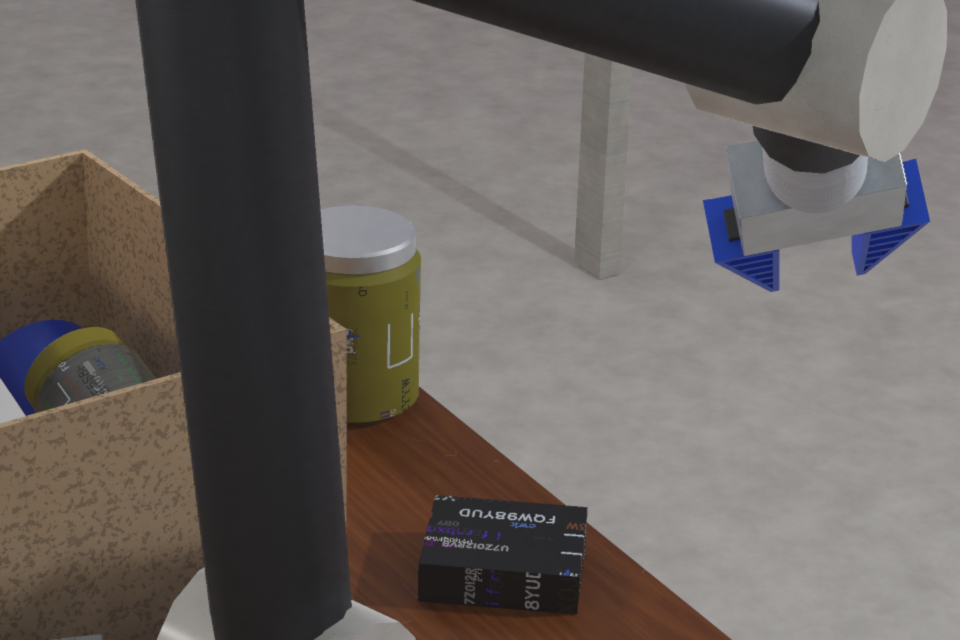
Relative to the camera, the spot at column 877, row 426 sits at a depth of 2.83 m.
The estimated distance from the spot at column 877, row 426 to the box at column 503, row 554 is 1.70 m.
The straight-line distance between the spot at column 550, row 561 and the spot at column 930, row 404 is 1.78 m.
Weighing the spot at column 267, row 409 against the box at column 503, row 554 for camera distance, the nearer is the spot at column 267, row 409.
